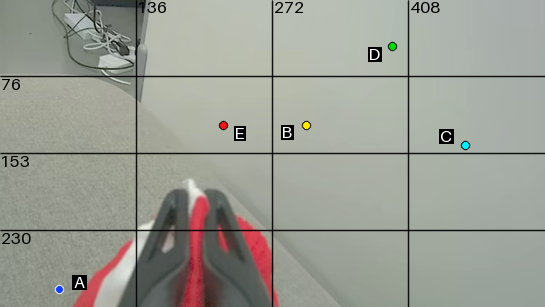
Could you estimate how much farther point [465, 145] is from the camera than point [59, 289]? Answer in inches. 10.6 inches
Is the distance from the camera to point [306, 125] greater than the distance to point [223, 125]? no
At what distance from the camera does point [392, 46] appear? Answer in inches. 21.3 inches
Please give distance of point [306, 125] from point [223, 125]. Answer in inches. 8.6 inches
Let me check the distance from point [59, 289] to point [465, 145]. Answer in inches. 17.6 inches
